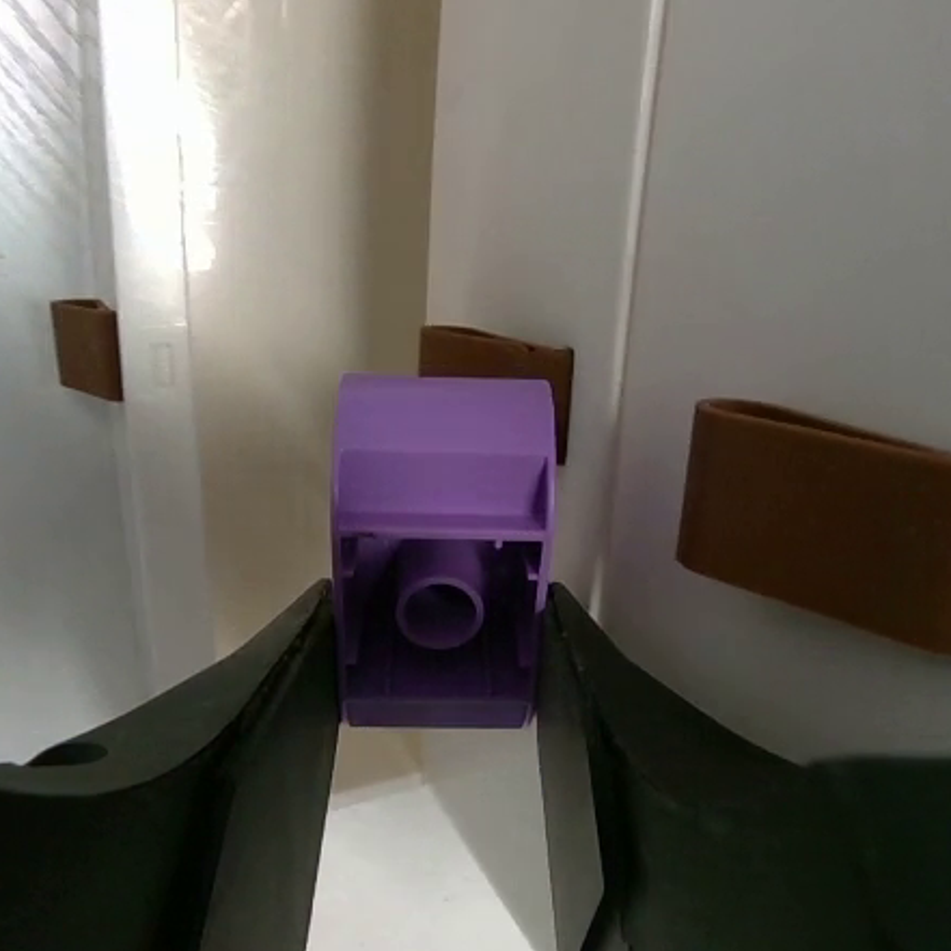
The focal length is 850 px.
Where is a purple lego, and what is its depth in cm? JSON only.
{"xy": [440, 460], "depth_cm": 12.1}
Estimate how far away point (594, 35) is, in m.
0.127
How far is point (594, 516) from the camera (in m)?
0.136
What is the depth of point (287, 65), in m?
0.233
